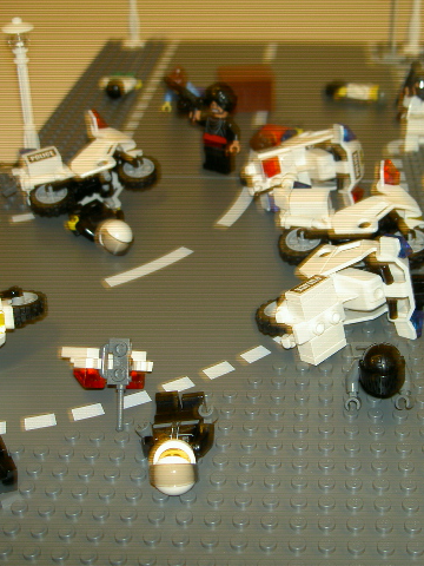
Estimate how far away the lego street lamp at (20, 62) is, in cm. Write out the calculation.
Endpoints: (17, 16), (25, 149)
Real span ~ 6.7 cm
Span in the image = sqrt((25 - 17)**2 + (149 - 16)**2) = 133 px
Focal length ~ 850 px
Depth = focal length * real span / span in the image = 850 * 6.7 / 133 = 42.8 cm
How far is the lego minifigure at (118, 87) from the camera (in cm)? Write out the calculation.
Endpoints: (99, 87), (142, 83)
Real span ~ 2.8 cm
Span in the image = sqrt((142 - 99)**2 + (87 - 83)**2) = 43 px
Depth = focal length * real span / span in the image = 850 * 2.8 / 43 = 55.3 cm
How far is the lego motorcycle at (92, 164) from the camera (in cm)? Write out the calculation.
Endpoints: (30, 208), (135, 140)
Real span ~ 6.1 cm
Span in the image = sqrt((135 - 30)**2 + (208 - 140)**2) = 125 px
Depth = focal length * real span / span in the image = 850 * 6.1 / 125 = 41.5 cm
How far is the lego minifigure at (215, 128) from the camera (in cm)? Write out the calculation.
Endpoints: (215, 82), (221, 173)
Real span ~ 4.7 cm
Span in the image = sqrt((221 - 215)**2 + (173 - 82)**2) = 91 px
Depth = focal length * real span / span in the image = 850 * 4.7 / 91 = 43.9 cm
